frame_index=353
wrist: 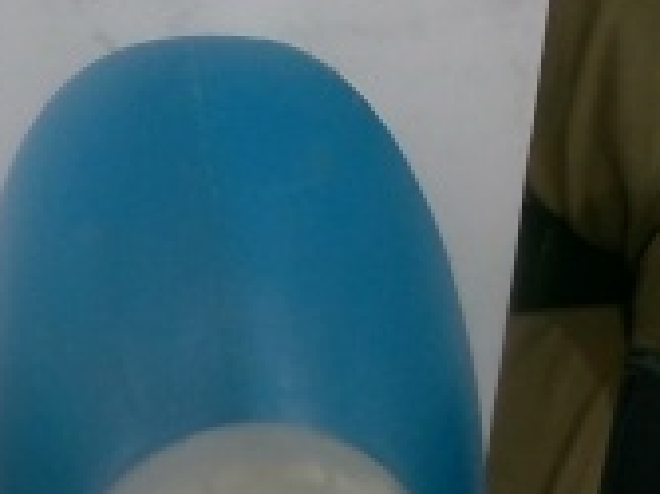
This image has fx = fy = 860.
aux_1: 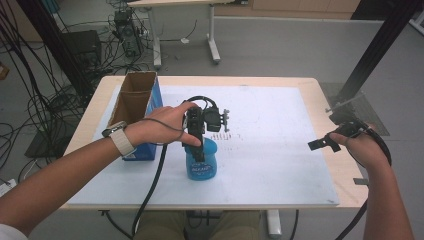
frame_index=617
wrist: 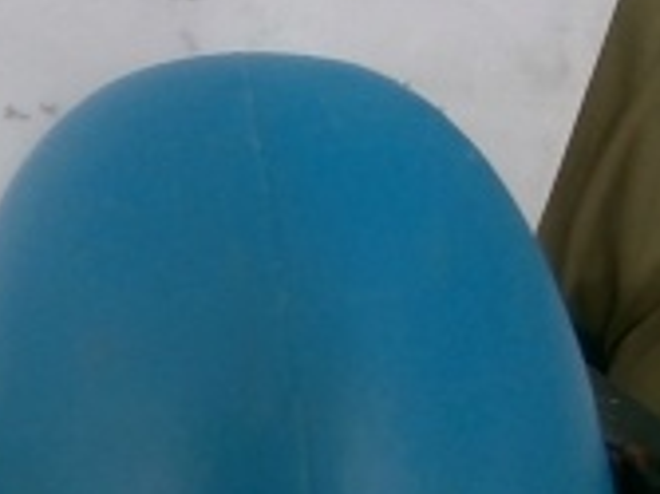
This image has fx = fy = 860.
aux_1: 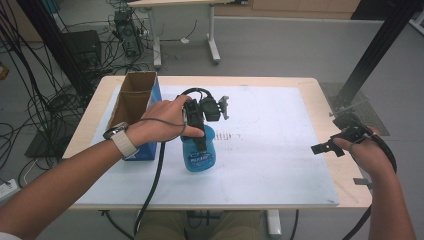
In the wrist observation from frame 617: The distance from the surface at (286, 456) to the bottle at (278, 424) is 0.003 meters.
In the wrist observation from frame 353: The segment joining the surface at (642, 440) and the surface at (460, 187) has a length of 0.165 meters.
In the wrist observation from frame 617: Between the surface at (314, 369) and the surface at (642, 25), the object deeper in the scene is the surface at (642, 25).
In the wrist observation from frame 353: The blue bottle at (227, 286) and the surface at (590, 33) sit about 0.324 meters from each other.
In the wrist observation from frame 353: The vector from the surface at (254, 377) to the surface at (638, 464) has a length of 0.052 meters.
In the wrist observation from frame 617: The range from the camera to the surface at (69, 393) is 0.068 meters.
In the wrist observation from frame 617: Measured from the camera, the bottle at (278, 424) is 0.068 meters away.
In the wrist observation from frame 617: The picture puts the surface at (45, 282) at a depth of 0.074 meters.
